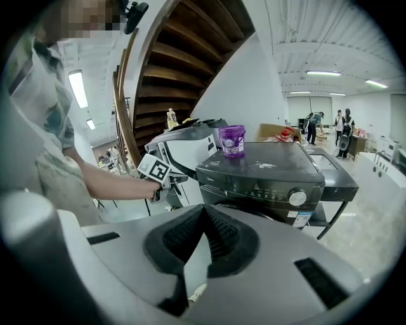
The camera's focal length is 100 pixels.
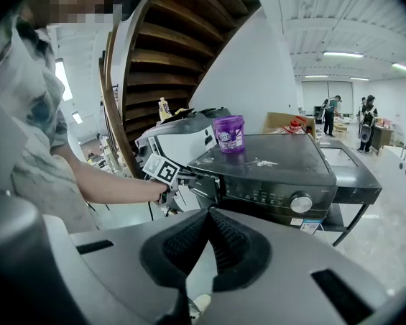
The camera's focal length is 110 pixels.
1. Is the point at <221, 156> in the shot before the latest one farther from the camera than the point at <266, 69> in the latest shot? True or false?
False.
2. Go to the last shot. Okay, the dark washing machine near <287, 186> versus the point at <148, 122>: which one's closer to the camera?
dark washing machine near <287, 186>
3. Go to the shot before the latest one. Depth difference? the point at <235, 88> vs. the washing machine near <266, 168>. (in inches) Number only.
40.0
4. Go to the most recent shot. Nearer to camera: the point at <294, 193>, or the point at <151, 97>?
point at <294, 193>
